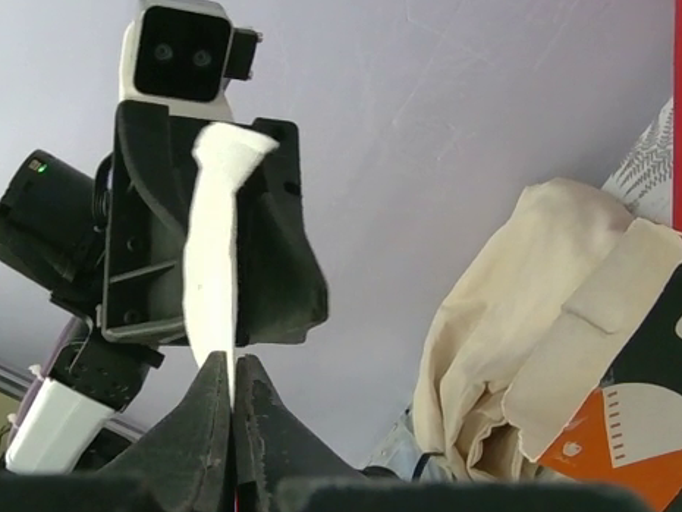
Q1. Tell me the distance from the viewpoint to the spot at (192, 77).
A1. 29.5 centimeters

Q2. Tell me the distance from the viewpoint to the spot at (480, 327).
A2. 66.1 centimeters

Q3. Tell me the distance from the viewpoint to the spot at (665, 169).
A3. 62.3 centimeters

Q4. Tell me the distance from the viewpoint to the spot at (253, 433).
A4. 9.0 centimeters

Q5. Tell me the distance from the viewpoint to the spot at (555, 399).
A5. 37.6 centimeters

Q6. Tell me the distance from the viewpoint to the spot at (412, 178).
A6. 74.8 centimeters

